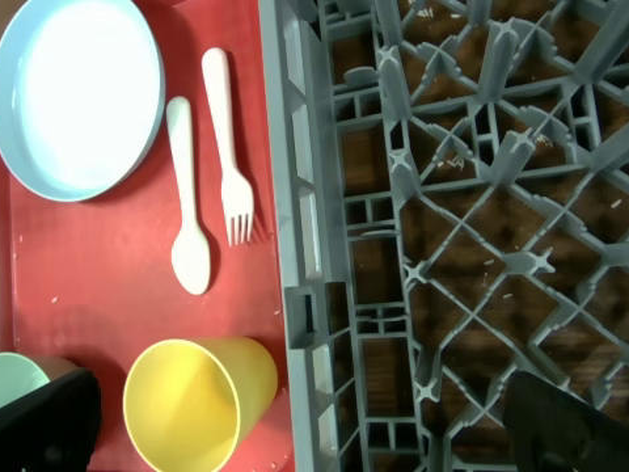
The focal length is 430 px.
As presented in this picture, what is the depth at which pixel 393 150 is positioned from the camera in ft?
0.909

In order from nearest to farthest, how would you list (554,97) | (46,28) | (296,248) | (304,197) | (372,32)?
(296,248)
(304,197)
(554,97)
(372,32)
(46,28)

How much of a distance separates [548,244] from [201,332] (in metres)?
0.246

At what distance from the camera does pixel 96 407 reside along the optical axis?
93 millimetres

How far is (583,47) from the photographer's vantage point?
256 millimetres

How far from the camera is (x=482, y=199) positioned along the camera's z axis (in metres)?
0.261

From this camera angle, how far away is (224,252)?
322 millimetres

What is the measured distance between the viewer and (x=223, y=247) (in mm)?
322

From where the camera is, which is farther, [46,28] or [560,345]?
[46,28]

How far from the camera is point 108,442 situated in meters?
0.344

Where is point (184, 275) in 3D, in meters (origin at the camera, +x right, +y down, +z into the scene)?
(-0.101, 0.031, 0.326)

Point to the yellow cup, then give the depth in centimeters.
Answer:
(198, 401), 29.6 centimeters

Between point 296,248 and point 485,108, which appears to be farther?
point 485,108

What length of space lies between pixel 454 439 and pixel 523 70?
0.758 ft

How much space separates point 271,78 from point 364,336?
168mm

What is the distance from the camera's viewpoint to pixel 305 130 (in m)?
0.238

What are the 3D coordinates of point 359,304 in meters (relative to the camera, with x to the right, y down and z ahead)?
(0.030, 0.046, 0.285)

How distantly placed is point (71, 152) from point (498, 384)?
38.2 cm
